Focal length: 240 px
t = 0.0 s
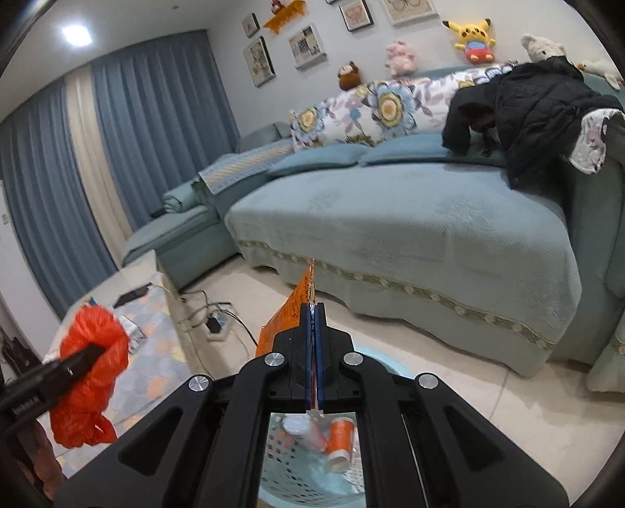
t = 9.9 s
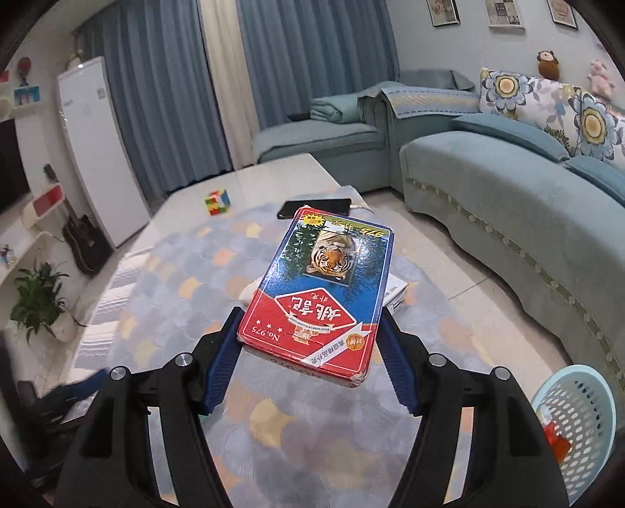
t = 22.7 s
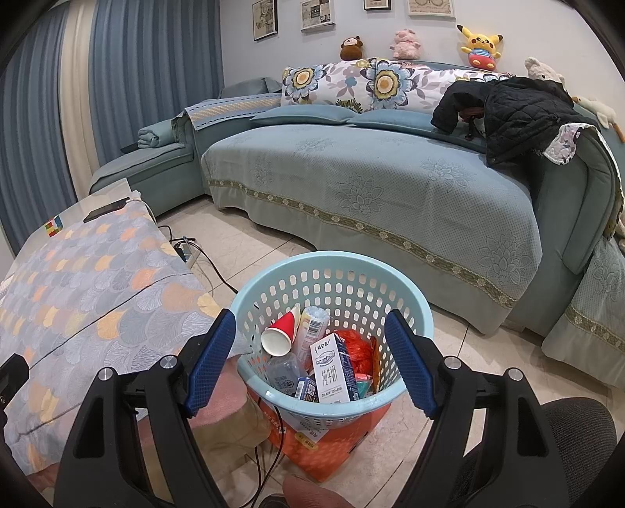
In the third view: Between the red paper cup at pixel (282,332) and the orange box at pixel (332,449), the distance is 0.27 m.
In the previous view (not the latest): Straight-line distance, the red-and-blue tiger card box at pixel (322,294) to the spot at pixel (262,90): 2.27 m.
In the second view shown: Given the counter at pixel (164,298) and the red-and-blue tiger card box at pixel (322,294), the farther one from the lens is the counter.
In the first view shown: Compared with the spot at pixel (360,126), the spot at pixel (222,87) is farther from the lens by 1.10 m.
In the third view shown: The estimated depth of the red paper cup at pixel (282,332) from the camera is 0.36 m.
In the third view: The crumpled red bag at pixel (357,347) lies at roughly 0.43 m from the camera.
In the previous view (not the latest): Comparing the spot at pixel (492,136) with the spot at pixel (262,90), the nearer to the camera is the spot at pixel (492,136).
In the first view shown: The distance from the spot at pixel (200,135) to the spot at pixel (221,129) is 0.27 m.
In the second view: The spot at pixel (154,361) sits 0.28 m from the camera.
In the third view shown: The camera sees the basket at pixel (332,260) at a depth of 0.41 m.
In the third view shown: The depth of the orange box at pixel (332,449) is 0.35 m.
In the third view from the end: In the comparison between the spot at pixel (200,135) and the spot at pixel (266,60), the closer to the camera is the spot at pixel (266,60).
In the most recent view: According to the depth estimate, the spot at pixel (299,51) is 1.39 m from the camera.
